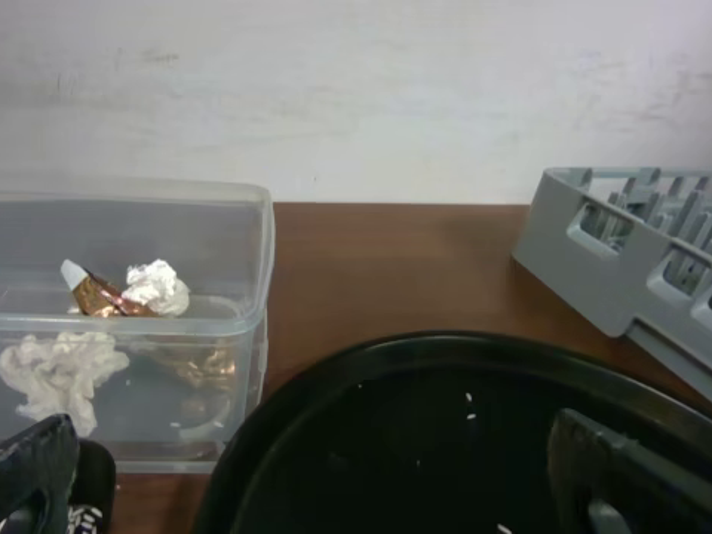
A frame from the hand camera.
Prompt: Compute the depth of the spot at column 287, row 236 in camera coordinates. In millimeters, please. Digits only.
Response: 544

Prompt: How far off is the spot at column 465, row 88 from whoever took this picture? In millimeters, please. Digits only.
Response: 613

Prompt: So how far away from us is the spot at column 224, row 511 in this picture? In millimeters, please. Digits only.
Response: 238

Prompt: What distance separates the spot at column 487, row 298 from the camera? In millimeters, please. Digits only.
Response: 482

